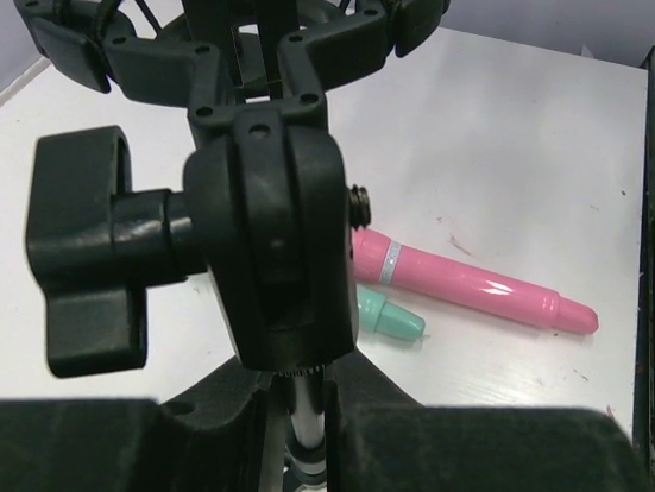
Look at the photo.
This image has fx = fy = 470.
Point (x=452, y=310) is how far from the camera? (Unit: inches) 15.3 in from the camera.
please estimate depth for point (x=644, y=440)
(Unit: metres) 0.331 m.
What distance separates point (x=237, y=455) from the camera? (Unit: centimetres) That's 6.3 cm.
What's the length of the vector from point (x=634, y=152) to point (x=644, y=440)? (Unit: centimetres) Roughly 30.6 cm in a straight line.
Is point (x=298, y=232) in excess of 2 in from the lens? yes
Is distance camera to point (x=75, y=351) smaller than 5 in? yes
